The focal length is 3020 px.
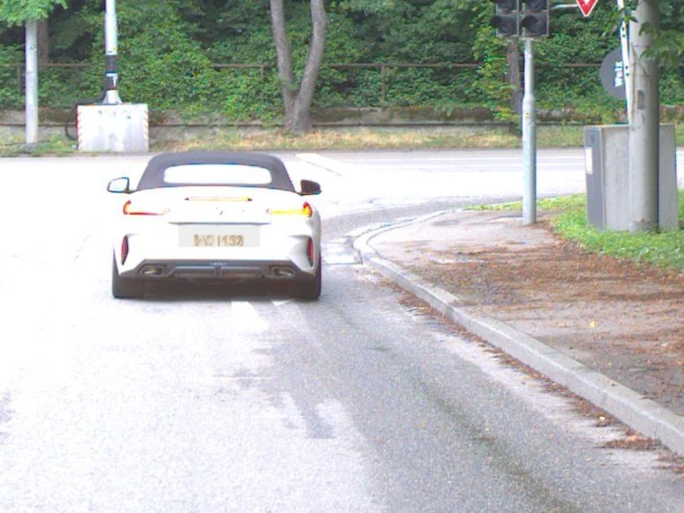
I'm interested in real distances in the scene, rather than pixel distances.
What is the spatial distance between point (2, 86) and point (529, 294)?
124 ft

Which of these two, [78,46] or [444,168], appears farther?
[78,46]

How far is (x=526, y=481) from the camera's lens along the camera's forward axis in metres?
13.7

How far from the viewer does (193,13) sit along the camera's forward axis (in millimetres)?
62832

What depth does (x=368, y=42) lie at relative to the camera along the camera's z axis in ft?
207

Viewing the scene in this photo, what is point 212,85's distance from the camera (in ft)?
206

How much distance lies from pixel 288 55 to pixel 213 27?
2.13 meters

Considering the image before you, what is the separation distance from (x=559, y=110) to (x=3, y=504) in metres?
50.9

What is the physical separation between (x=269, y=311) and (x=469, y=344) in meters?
4.03

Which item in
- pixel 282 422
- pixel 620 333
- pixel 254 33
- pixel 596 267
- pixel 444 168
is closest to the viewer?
pixel 282 422

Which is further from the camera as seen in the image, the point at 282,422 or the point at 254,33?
the point at 254,33

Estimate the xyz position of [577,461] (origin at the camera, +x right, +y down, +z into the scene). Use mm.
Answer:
(1101, 953, 14200)

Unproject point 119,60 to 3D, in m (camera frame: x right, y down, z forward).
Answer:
(-4.63, -4.05, 62.73)

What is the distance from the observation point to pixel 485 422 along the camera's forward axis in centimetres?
1620

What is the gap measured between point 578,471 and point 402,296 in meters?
13.5

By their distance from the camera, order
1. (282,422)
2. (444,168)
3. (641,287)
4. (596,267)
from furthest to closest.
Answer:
(444,168), (596,267), (641,287), (282,422)

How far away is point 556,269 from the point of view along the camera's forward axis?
29582 mm

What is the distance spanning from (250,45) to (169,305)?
3835cm

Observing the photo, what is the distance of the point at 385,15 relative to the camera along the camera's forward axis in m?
65.4

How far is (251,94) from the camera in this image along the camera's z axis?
62856 millimetres

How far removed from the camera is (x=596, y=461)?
14297 mm

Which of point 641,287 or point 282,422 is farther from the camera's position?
point 641,287

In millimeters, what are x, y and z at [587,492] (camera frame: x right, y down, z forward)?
(1059, 1012, 13122)
